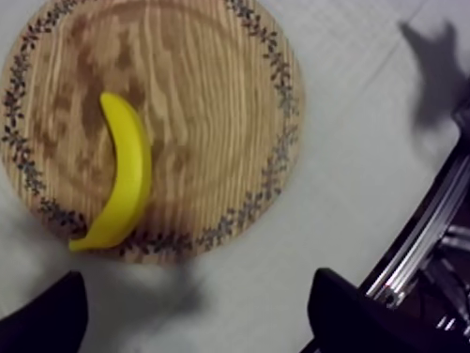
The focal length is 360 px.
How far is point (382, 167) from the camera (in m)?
0.375
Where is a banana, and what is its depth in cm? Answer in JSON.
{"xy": [117, 220], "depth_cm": 34.2}
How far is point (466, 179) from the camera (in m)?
0.358
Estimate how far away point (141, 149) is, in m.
0.348
